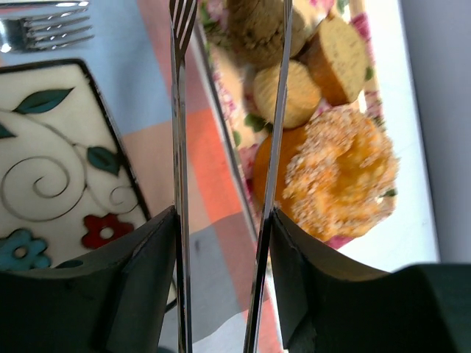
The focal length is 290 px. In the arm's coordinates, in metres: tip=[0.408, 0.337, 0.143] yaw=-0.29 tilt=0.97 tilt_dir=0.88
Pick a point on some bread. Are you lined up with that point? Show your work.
Bread: pixel (337, 55)
Going straight down, the gripper lands at: (163, 196)
Error right in the image ≈ 0.151 m
Error up in the image ≈ 0.134 m
Image right, in the arm's axes = (cos(yaw), sin(yaw)) = (cos(-0.29), sin(-0.29)) = (0.958, -0.286)
Image up, in the arm's axes = (-sin(yaw), cos(yaw)) = (0.286, 0.958)
Move = error right × image right + error up × image up = 0.151 × (0.958, -0.286) + 0.134 × (0.286, 0.958) = (0.183, 0.085) m
Goal = tip + move = (0.408, 0.337) + (0.183, 0.085) = (0.591, 0.422) m
Distance to move = √(0.183² + 0.085²) = 0.202 m
Lined up (within 0.02 m)? 0.202 ≥ 0.02, so no
